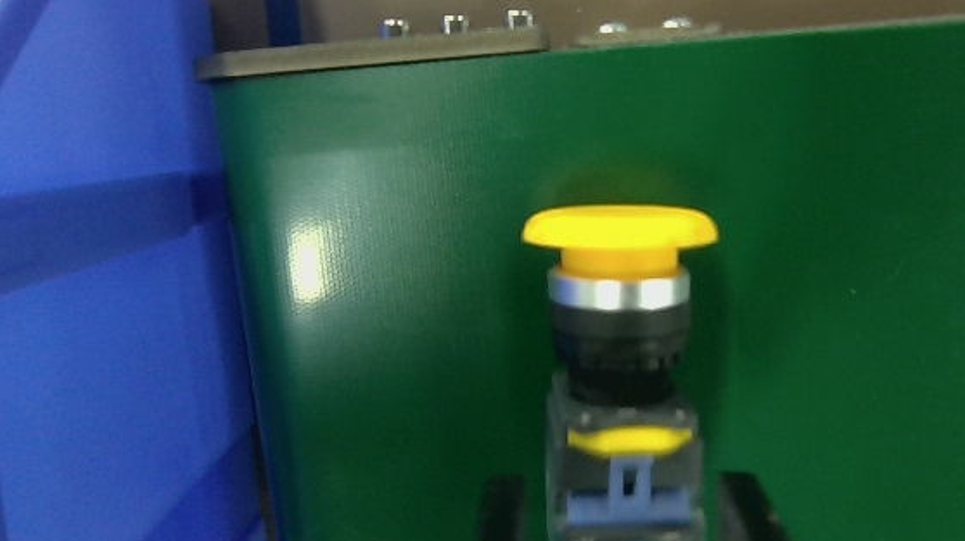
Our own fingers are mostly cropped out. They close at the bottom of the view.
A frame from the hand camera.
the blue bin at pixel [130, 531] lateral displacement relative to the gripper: 10cm to the left
